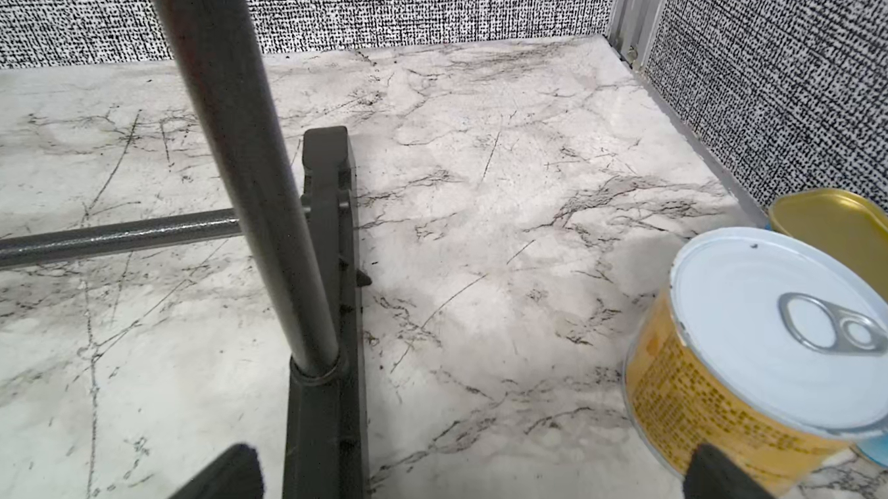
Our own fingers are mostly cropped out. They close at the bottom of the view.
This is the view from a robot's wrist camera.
| L/R of the yellow can located at 773,367 w.r.t. gripper | Right |
| end effector to the yellow can located at 773,367 axial | 4 centimeters |
